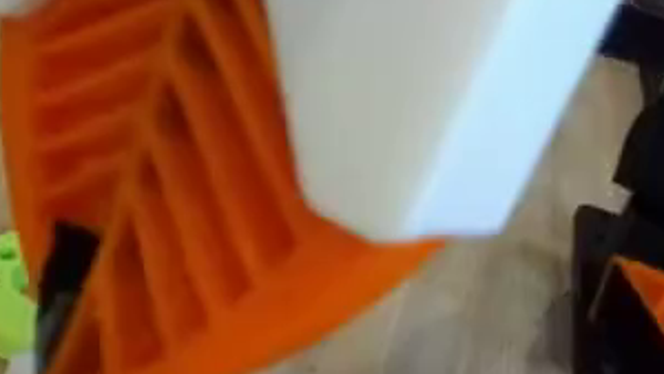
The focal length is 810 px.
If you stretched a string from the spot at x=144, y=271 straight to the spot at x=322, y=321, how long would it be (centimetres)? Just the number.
2.9
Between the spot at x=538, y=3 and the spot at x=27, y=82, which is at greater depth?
spot at x=27, y=82
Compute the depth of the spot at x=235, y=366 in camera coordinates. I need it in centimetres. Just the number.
11.0
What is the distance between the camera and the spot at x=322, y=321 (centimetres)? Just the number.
10.6
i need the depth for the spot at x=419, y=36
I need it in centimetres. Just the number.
8.9
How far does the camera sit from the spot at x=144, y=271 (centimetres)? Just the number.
11.7
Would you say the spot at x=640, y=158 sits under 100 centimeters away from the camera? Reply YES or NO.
YES.
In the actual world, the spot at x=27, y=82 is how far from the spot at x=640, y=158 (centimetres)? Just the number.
40.0
